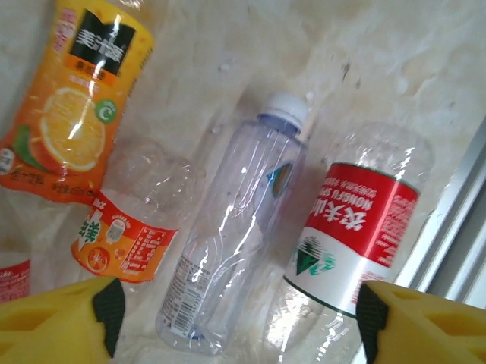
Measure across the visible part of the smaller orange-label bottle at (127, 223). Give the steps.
Actual span ≈ 5.4 cm
Opposite edges: (92, 206), (168, 243)
Apparent span = √((168 - 92)² + (243 - 206)²) = 85 px
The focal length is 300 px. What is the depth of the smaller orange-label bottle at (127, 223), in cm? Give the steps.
Depth = focal length · actual span / apparent span = 300 · 5.4 / 85 = 19.1 cm
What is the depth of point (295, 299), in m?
0.238
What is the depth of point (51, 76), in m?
0.172
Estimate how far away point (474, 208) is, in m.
0.258
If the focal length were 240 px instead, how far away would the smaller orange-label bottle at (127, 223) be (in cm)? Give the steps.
Depth = focal length · actual span / apparent span = 240 · 5.4 / 85 = 15.2 cm
